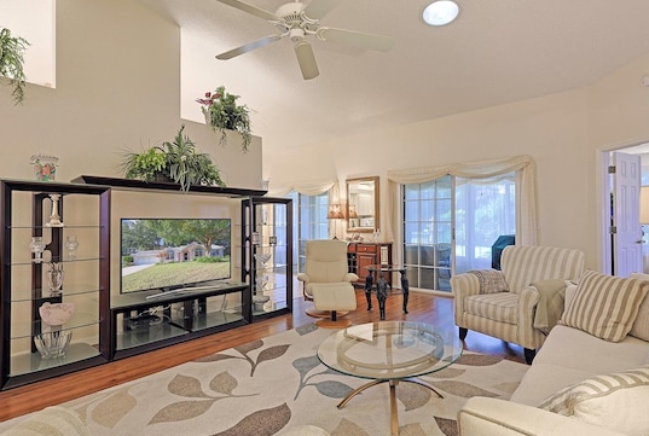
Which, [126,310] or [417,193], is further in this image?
[417,193]

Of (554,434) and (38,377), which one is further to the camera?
(38,377)

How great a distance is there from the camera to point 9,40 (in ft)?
9.89

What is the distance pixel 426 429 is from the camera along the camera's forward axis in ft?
7.00

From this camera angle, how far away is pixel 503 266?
395 centimetres

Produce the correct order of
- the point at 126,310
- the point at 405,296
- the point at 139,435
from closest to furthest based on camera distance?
the point at 139,435 < the point at 126,310 < the point at 405,296

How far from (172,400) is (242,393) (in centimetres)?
46

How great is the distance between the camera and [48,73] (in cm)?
506

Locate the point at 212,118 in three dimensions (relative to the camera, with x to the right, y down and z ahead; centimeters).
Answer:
(-142, -125, 465)

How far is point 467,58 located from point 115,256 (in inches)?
176

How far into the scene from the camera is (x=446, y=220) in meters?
6.10

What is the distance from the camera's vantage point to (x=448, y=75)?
480 cm

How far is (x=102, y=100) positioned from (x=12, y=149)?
3.15 ft

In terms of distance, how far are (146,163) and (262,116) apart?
336cm

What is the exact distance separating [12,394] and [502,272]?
14.0 ft

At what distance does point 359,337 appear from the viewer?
2690 millimetres

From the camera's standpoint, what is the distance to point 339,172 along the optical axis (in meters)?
7.29

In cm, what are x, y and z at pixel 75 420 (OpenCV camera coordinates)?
(-81, 66, 120)

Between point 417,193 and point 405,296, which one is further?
point 417,193

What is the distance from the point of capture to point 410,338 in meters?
2.65

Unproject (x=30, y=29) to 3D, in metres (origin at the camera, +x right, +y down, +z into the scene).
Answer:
(-3.29, -2.11, 4.05)

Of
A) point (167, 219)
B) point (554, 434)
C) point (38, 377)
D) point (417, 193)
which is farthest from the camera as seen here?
point (417, 193)

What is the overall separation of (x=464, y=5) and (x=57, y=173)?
4191 millimetres
